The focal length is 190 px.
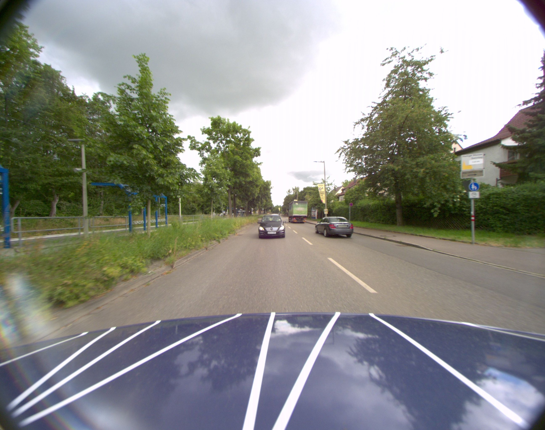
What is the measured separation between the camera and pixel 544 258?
6.47m

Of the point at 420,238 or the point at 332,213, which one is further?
the point at 332,213

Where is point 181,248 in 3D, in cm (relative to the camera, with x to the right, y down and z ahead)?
(-341, 114, 705)

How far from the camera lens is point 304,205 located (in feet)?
107

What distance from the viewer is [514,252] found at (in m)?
7.50

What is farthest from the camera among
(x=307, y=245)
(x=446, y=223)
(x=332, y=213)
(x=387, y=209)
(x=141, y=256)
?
(x=332, y=213)

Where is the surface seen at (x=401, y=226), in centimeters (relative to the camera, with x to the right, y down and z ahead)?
(1120, 84, 1669)

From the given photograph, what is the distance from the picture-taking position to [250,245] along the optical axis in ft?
34.8

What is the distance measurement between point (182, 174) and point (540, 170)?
60.2 feet

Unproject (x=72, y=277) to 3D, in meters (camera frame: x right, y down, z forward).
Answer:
(-3.74, 1.11, 3.57)

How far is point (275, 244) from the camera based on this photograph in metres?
10.5

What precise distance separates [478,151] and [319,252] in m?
21.6

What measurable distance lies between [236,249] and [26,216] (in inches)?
809

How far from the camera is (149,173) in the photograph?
23.6ft

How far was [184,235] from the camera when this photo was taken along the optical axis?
9.01 m

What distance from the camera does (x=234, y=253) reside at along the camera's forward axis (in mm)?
8525

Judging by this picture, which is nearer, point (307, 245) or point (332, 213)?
point (307, 245)

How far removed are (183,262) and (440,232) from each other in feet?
52.1

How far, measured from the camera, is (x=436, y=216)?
41.3ft

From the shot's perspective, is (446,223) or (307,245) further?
(446,223)

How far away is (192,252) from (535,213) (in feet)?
55.3

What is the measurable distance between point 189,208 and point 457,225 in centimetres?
4743

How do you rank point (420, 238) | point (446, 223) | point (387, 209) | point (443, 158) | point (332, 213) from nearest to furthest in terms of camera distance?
point (420, 238), point (443, 158), point (446, 223), point (387, 209), point (332, 213)
